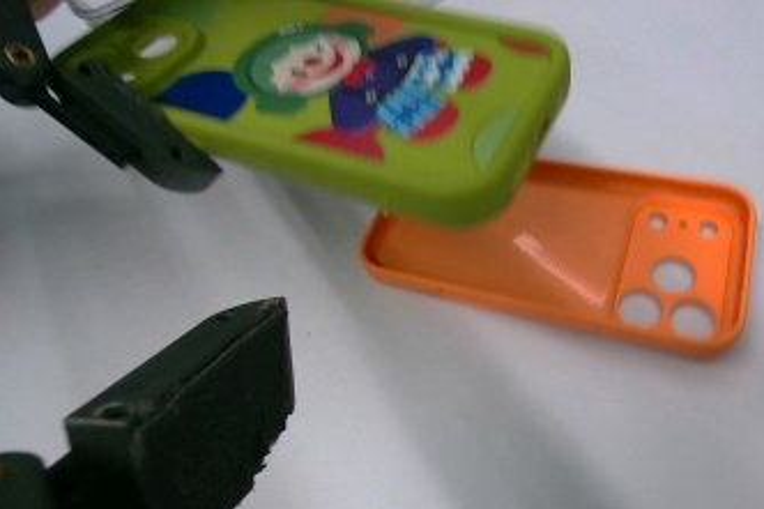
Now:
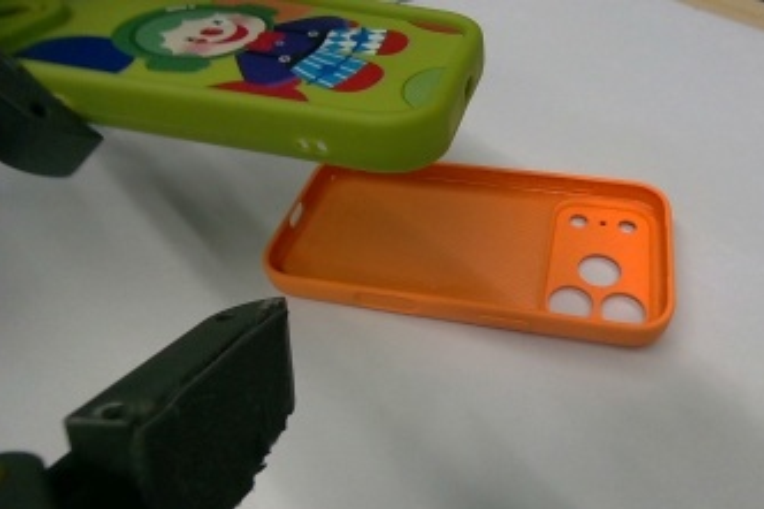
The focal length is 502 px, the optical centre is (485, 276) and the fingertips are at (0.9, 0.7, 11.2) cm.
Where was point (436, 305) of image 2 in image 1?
[510, 305]
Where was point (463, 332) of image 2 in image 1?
[535, 331]
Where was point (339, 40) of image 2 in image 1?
[425, 69]
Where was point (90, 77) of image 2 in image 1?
[208, 127]
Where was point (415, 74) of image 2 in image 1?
[489, 119]
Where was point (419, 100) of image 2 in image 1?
[485, 158]
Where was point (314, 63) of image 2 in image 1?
[396, 105]
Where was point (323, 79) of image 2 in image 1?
[401, 127]
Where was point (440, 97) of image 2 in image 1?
[506, 155]
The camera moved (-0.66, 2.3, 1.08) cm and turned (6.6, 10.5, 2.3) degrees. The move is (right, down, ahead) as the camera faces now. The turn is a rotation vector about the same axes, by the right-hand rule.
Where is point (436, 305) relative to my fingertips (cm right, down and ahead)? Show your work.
Same point in image 1: (510, 305)
Lens distortion: small
Without the rotation = (510, 305) rotated by (-6.6, -10.5, -2.3) degrees = (420, 365)
Shift in y = 365 - 305 = 60 px
Pixels from centre = 365 - 276 = 89 px
Depth = (focal length · move down - pixels from centre · move ahead) / shift = (502 · 2.3 - 89 · 1.08) / 60 = (1154.6 - 96.12) / 60 = 1058.48 / 60 = 17.6 cm
Right of the camera = (x - centre x) · depth / focal length = (436 - 485) · 17.6 / 502 = -1.7 cm
Down from the camera = (y - centre y) · depth / focal length = (305 - 276) · 17.6 / 502 = 1.0 cm
From the fingertips = (right, down, depth) - fingertips = (-1.7, 1.0, 17.6) - (0.9, 0.7, 11.2) = (-2.6, 0.3, 6.4) cm
Would the fingertips close on that exact spot? no
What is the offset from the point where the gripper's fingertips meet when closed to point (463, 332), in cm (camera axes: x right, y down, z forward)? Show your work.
Same point in image 1: (535, 331)
Lens distortion: small
Without the rotation = (535, 331) rotated by (-6.6, -10.5, -2.3) degrees = (446, 390)
Shift in y = 390 - 332 = 58 px
Pixels from centre = 390 - 276 = 114 px
Depth = (focal length · move down - pixels from centre · move ahead) / shift = (502 · 2.3 - 114 · 1.08) / 58 = (1154.6 - 123.12) / 58 = 1031.48 / 58 = 17.8 cm
Right of the camera = (x - centre x) · depth / focal length = (463 - 485) · 17.8 / 502 = -0.8 cm
Down from the camera = (y - centre y) · depth / focal length = (332 - 276) · 17.8 / 502 = 2.0 cm
From the fingertips = (right, down, depth) - fingertips = (-0.8, 2.0, 17.8) - (0.9, 0.7, 11.2) = (-1.7, 1.3, 6.6) cm
Would the fingertips close on that exact spot? no
